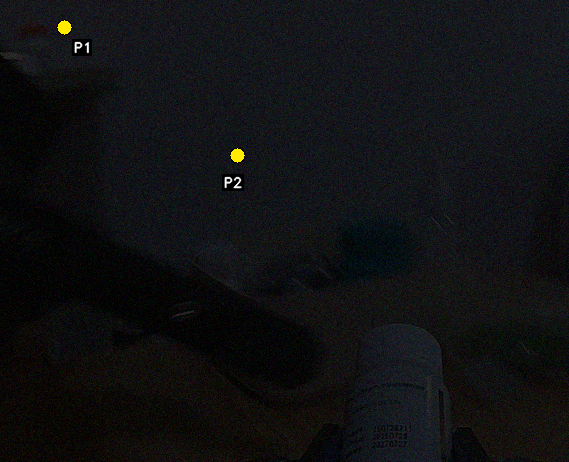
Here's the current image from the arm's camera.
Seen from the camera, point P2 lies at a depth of 93.5 cm.
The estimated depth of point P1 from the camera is 76.4 cm.
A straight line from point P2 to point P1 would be 38.6 cm long.
